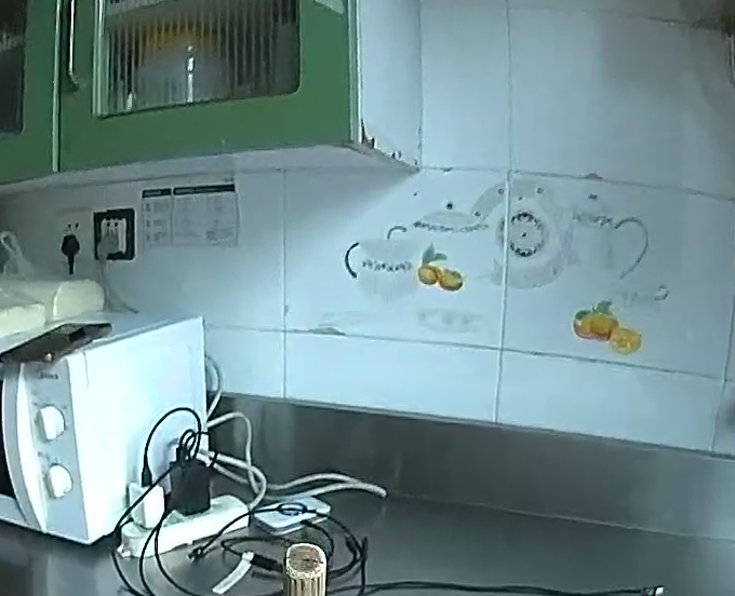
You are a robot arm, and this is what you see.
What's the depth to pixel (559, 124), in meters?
about 0.886 m

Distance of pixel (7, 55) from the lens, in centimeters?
about 76.8 cm

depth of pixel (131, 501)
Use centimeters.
about 76.8 cm

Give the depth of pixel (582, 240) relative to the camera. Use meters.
about 0.894 m

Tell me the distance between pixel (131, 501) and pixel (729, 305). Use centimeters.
about 84.7 cm

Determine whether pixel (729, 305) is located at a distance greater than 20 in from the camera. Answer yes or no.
yes

